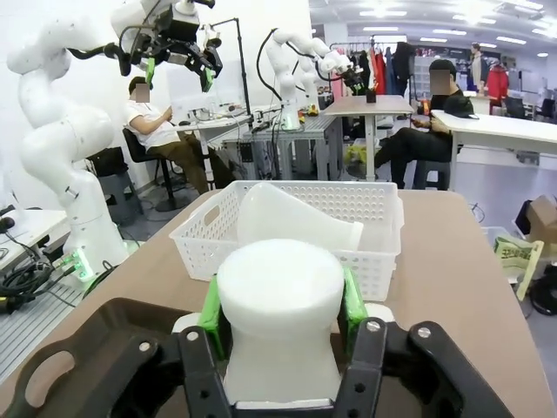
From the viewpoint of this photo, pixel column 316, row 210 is 437 mm away.
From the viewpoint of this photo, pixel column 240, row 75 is 2681 mm away.
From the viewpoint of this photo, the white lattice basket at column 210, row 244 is 380 mm away.
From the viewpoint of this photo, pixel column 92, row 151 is 638 mm away.
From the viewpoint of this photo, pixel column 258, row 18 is 2899 mm away.
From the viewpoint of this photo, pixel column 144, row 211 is 3106 mm away.
